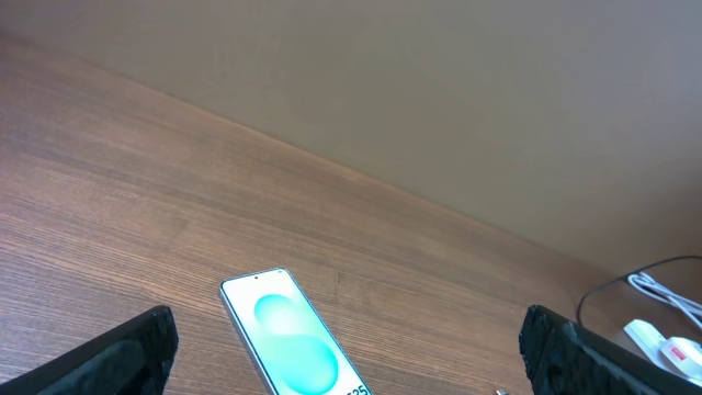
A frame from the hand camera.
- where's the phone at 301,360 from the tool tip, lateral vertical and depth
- 3.8 centimetres to the left, 16.0 centimetres down, 11.9 centimetres forward
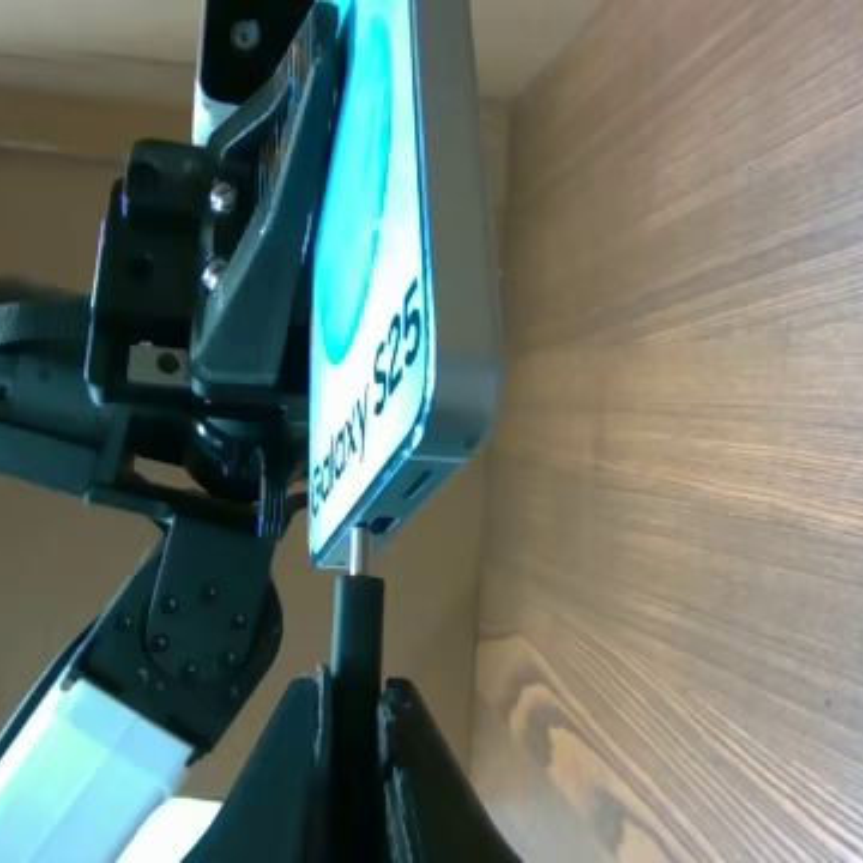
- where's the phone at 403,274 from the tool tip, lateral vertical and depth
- 0.5 centimetres to the right, 5.1 centimetres up, 1.5 centimetres forward
